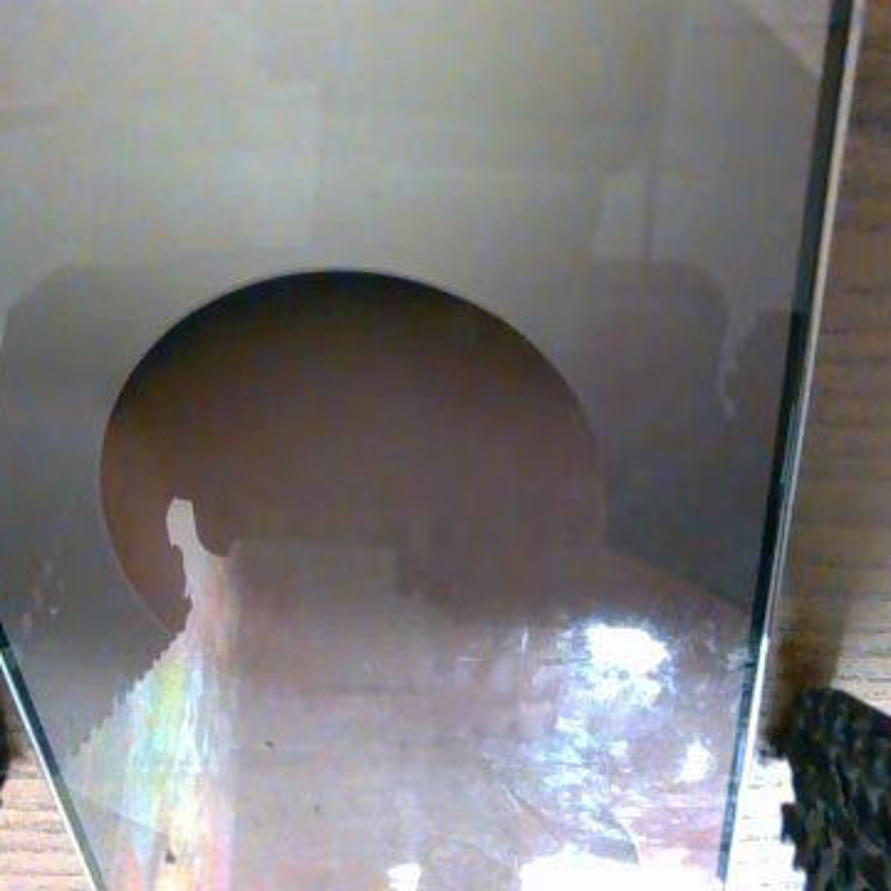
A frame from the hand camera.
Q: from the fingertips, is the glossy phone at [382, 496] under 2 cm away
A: nope
